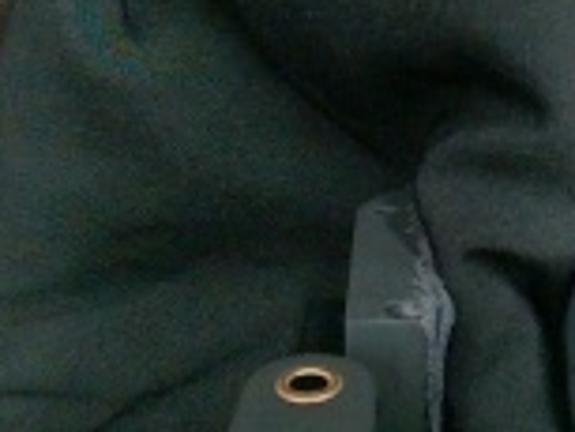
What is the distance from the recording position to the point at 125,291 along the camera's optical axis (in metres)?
0.118

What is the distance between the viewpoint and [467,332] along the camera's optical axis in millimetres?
80

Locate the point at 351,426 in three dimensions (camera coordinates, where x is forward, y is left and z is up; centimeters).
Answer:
(6.4, -0.5, -1.6)

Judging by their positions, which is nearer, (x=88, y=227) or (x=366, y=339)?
(x=366, y=339)

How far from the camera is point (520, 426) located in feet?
0.254

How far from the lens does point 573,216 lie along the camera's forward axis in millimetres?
82

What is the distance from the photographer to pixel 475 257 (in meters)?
0.082

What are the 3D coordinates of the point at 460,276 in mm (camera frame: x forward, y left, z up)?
(82, -18, -6)

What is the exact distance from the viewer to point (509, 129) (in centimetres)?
8.3

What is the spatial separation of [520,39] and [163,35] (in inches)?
1.84

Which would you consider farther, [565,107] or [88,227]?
[88,227]

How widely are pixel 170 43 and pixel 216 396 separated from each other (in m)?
0.047

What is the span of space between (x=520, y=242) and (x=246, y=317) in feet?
0.141

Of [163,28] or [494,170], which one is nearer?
[494,170]

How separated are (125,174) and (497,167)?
5.2 cm

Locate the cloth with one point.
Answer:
(404, 31)

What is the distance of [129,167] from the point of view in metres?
0.112

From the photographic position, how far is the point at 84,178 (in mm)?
115
